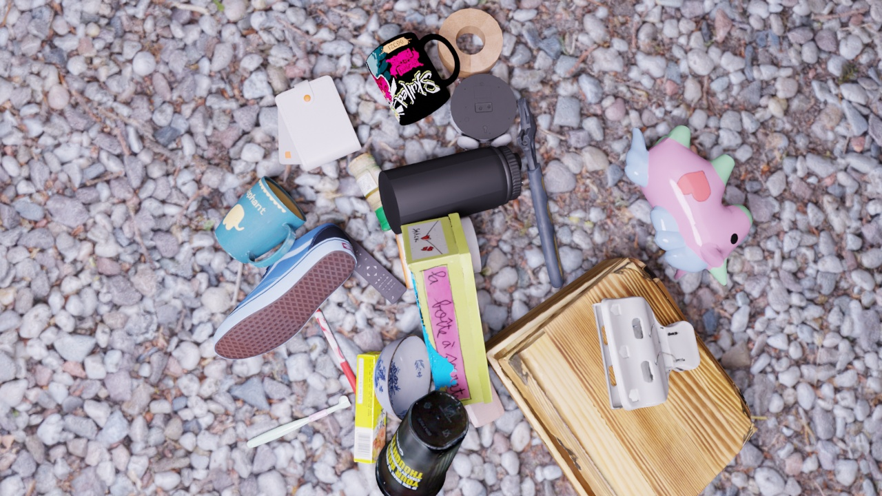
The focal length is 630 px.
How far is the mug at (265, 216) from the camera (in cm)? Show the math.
Edges: (288, 193), (233, 257)
True size ≈ 11.5 cm
Size in pixels = √((288 - 233)² + (257 - 193)²) = 84 px
Depth = focal length · true size / size in pixels = 630 · 11.5 / 84 = 86.2 cm
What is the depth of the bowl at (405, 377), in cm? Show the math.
Edges: (402, 338), (402, 418)
True size ≈ 10.9 cm
Size in pixels = 418 - 338 = 80 px
Depth = focal length · true size / size in pixels = 630 · 10.9 / 80 = 85.8 cm
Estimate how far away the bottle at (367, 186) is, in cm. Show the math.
Edges: (351, 160), (390, 229)
True size ≈ 11.3 cm
Size in pixels = √((390 - 351)² + (229 - 160)²) = 79 px
Depth = focal length · true size / size in pixels = 630 · 11.3 / 79 = 90.1 cm
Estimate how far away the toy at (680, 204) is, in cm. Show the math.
Edges: (662, 139), (725, 283)
True size ≈ 22.0 cm
Size in pixels = √((725 - 662)² + (283 - 139)²) = 157 px
Depth = focal length · true size / size in pixels = 630 · 22.0 / 157 = 88.3 cm
